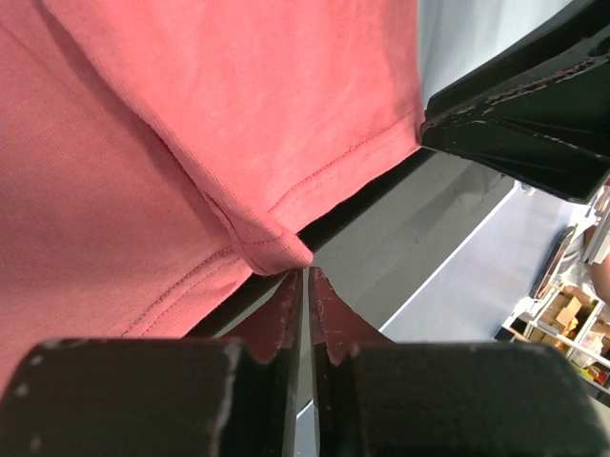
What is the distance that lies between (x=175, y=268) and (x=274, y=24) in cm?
9.1

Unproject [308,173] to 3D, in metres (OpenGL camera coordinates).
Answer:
(0.000, 0.021, -0.160)

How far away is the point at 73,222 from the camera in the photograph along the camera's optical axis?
108 mm

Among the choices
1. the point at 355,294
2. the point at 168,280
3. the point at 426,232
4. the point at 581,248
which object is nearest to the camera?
the point at 168,280

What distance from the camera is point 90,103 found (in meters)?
0.10

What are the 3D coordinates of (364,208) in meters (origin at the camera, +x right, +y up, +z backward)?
(0.032, 0.009, -0.212)

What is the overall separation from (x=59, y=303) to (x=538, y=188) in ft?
0.64

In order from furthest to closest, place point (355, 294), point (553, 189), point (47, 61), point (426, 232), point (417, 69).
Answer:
point (426, 232), point (355, 294), point (417, 69), point (553, 189), point (47, 61)

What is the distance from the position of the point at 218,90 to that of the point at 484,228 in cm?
32.4

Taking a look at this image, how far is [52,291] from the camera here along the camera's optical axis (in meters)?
0.11

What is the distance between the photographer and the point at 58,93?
0.09 metres

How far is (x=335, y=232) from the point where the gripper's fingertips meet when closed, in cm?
5.8

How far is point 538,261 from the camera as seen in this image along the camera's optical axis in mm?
642

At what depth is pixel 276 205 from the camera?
0.495ft

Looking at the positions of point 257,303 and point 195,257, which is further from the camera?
point 257,303

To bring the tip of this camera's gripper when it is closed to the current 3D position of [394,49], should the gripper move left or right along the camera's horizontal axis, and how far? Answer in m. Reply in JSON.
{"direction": "right", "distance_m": 0.040}

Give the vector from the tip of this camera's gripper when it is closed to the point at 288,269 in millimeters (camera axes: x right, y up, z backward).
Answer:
(-6, 0, 5)

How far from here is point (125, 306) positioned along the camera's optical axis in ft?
0.42

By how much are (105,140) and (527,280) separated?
0.72 meters

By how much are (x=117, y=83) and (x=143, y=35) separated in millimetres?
14

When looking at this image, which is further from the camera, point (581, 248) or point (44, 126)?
point (581, 248)

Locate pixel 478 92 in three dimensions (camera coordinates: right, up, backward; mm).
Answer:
(87, 66, -189)

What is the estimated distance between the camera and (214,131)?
4.75 inches

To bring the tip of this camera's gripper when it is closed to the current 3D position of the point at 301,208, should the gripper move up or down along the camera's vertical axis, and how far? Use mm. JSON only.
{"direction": "up", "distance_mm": 24}

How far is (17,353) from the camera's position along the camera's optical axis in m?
0.11

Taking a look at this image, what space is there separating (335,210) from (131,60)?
0.12 metres

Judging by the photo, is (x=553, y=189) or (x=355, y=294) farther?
(x=355, y=294)
